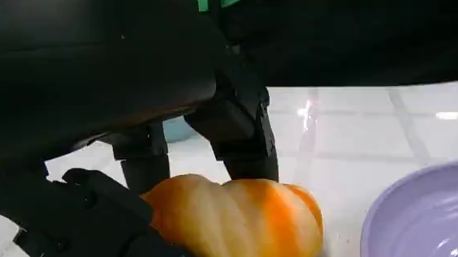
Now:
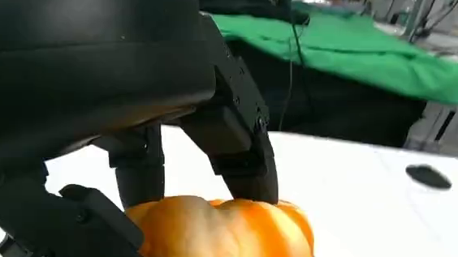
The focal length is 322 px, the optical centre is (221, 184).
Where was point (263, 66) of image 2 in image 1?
[445, 10]
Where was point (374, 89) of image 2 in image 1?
out of view
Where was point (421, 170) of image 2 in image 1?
out of view
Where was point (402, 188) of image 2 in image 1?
out of view
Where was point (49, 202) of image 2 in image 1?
on the gripper
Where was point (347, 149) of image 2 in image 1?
out of view
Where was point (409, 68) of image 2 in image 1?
out of view
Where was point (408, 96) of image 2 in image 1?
out of view
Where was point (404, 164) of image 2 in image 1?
out of view
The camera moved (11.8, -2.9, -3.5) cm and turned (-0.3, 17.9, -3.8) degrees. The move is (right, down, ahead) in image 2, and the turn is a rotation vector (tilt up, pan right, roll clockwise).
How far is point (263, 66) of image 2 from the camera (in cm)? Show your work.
Same point in image 1: (445, 10)
Lens distortion: too large to triangulate
Depth by eye ≈ 61.2 cm
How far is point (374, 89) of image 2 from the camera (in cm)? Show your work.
Same point in image 1: out of view, so can't triangulate
Depth by eye ≈ 61.7 cm
